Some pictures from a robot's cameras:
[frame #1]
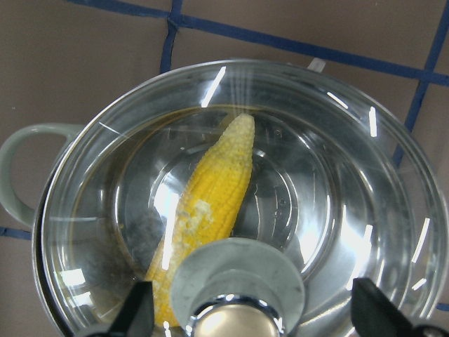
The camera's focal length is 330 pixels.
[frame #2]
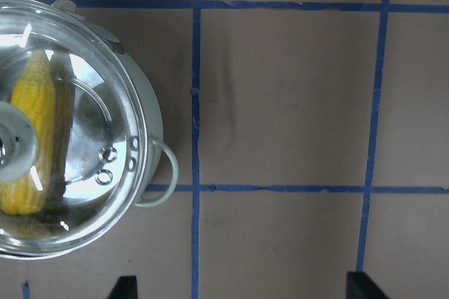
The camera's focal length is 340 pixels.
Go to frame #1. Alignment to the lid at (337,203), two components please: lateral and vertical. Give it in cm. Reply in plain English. Move 7.6 centimetres right and 2.1 centimetres up.
